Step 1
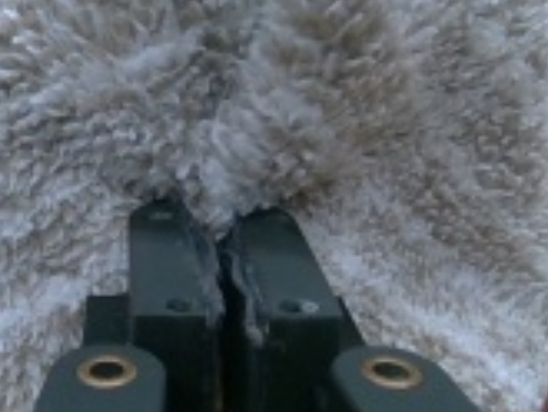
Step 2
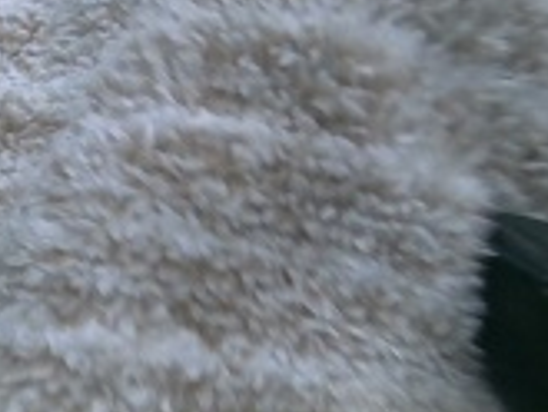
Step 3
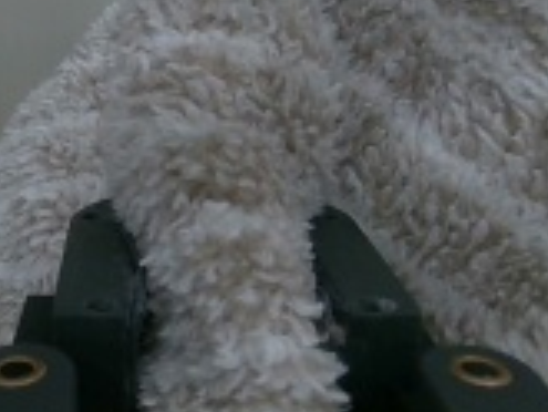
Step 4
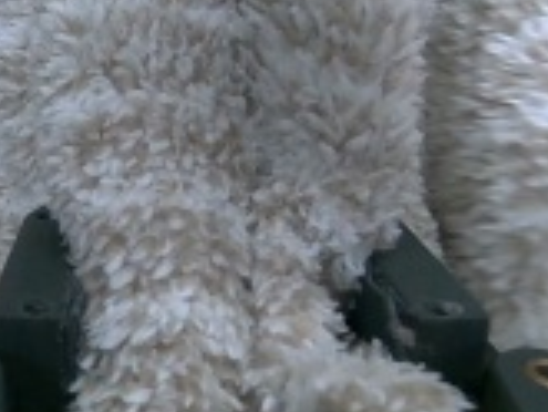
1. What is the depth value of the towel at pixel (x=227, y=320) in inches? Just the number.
3.0
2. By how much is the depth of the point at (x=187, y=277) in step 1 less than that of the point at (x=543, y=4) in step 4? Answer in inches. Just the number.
1.3
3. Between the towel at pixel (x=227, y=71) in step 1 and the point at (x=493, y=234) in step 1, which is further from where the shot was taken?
point at (x=493, y=234) in step 1
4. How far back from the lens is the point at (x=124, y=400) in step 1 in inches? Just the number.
2.6
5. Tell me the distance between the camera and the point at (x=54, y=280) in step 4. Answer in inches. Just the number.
3.0
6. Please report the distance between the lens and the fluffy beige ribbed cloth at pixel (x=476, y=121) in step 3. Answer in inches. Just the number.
4.1
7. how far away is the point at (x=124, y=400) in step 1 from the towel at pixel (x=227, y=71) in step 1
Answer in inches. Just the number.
2.2
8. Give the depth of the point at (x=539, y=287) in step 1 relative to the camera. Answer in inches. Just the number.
5.5
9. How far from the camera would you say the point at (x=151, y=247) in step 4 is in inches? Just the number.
3.1
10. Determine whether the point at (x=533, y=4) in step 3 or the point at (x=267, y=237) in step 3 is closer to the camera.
point at (x=267, y=237) in step 3
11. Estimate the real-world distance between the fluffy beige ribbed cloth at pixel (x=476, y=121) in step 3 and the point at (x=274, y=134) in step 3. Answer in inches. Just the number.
1.2
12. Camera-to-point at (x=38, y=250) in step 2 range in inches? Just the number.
3.4
